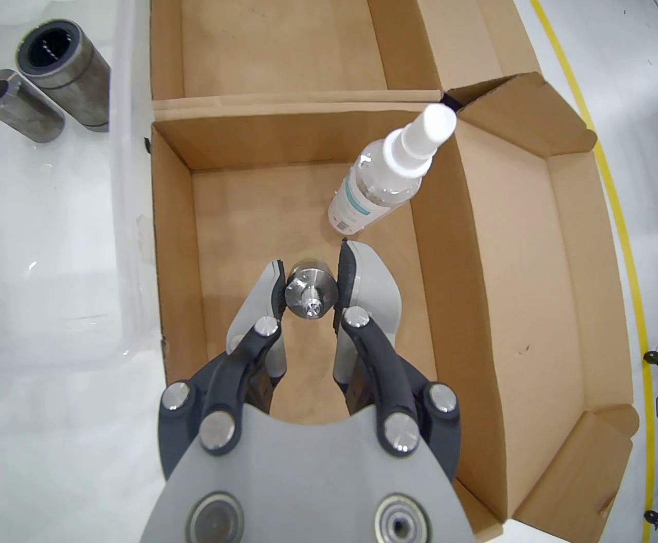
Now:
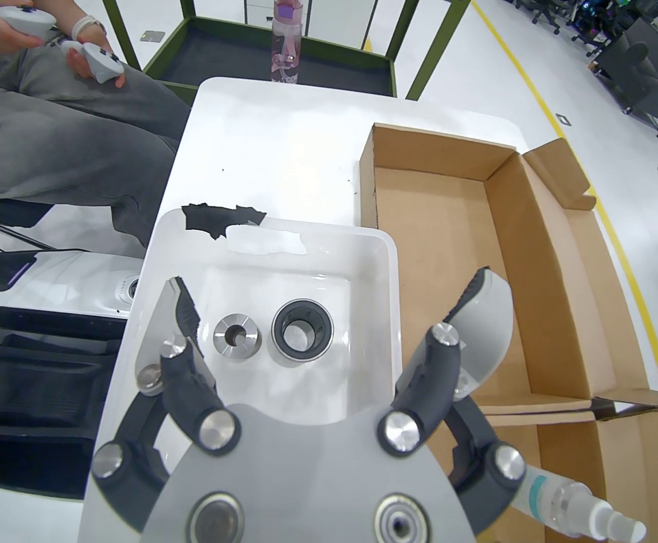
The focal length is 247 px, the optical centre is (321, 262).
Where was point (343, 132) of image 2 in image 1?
out of view
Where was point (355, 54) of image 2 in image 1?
out of view
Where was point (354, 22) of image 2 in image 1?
out of view
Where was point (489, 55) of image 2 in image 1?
out of view
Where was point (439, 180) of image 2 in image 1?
out of view
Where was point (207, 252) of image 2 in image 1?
out of view
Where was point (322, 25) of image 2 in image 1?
out of view
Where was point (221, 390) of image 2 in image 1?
[29, 175]
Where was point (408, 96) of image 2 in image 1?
out of view
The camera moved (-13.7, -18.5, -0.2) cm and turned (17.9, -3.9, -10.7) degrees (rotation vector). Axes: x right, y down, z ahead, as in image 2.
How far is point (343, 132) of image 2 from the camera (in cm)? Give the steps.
In image 1: out of view, so can't triangulate
Estimated depth ~ 39.3 cm
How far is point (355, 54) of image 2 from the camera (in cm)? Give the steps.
In image 1: out of view, so can't triangulate
Estimated depth ~ 74.5 cm
